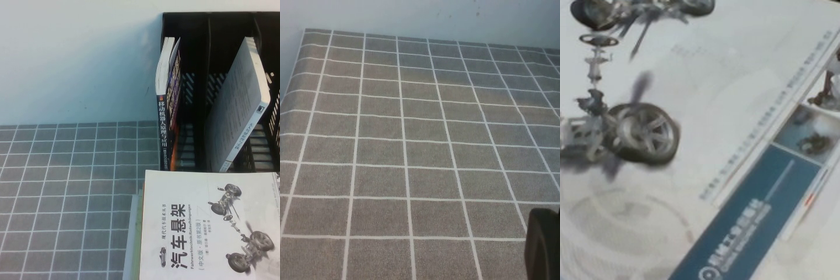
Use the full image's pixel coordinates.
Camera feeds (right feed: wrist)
Which sits in front relative to the camera, the spot at pixel (765, 237) or the book seen at (637, 105)? Tell me briefly. The spot at pixel (765, 237), by the look of it.
Which sits in front relative to the camera, the spot at pixel (655, 36) or the spot at pixel (704, 186)? Tell me briefly. The spot at pixel (704, 186), by the look of it.
Which sits in front relative to the camera, the spot at pixel (767, 41) or the spot at pixel (774, 241)? Tell me briefly. The spot at pixel (774, 241), by the look of it.
Find the depth of the spot at pixel (602, 194). [cm] A rough figure will do. Tell me briefly. I'd estimate 25 cm.
From where this photo was taken, how far away is the spot at pixel (755, 221) in cm? A rough figure will do. Tell me briefly. Somewhere near 25 cm.
What's the 3D distance the spot at pixel (755, 221) to the book seen at (637, 105) in cm? A rough figure will do. Tell me briefly. Just about 7 cm.
